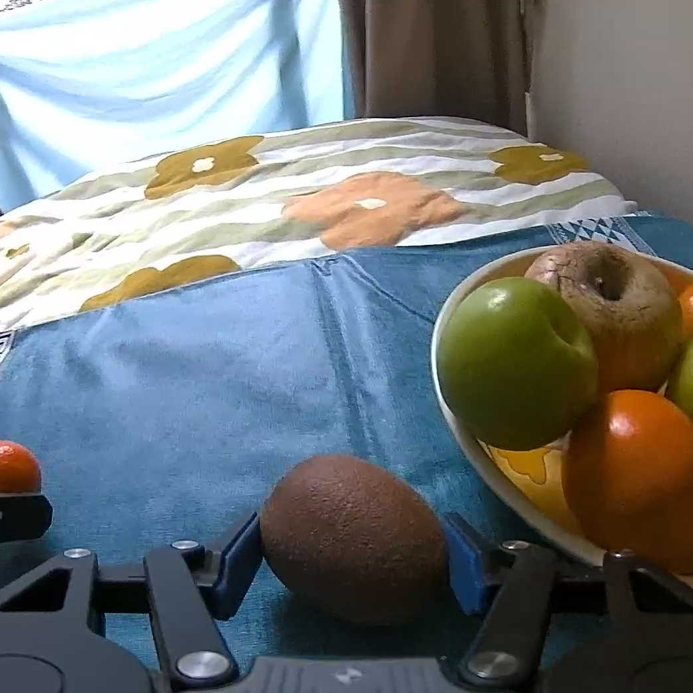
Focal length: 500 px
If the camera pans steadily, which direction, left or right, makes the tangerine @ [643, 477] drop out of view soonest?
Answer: left
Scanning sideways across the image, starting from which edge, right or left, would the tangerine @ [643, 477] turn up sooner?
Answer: right
